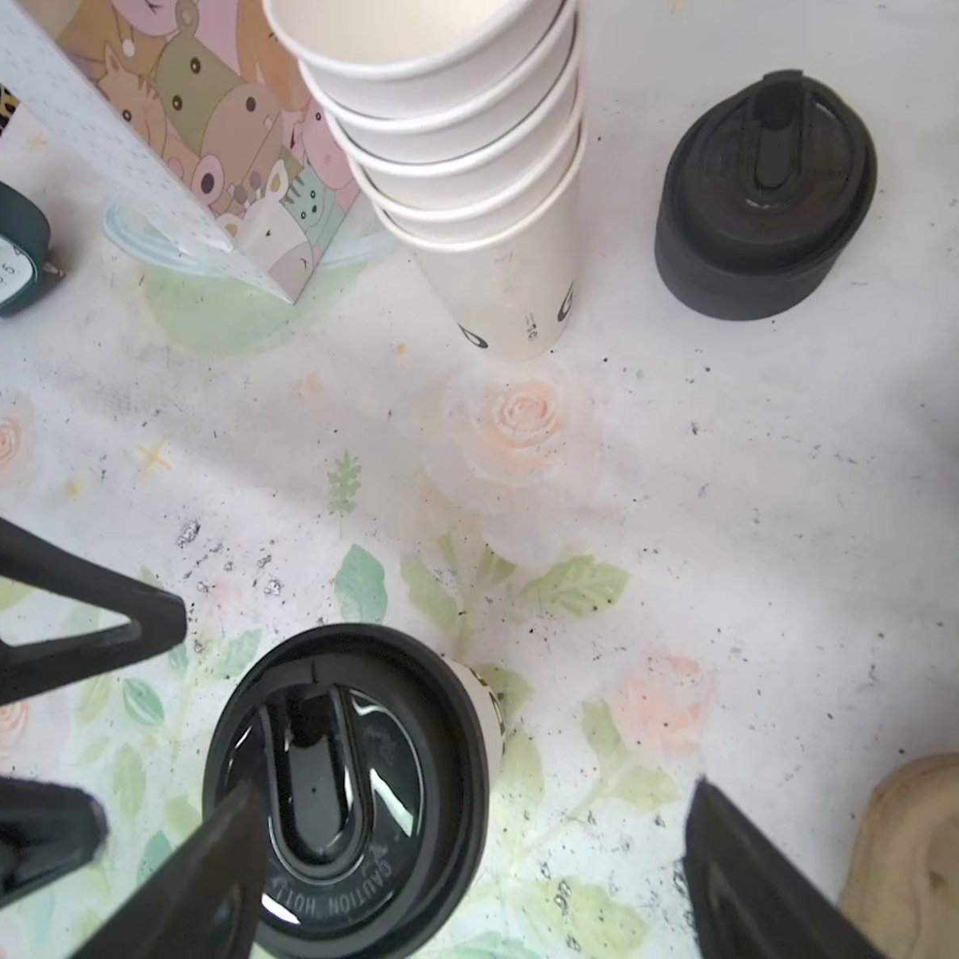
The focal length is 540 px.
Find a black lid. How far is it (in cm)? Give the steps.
Position in the image: (348, 724)
Edge pixels: (204, 791), (487, 791)
Apparent span = 487 - 204 = 283 px
Actual span: about 8.8 cm
Distance = focal length * actual span / apparent span = 540 * 8.8 / 283 = 16.8 cm
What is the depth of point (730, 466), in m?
0.262
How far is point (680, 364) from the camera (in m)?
0.278
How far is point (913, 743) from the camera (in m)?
0.223
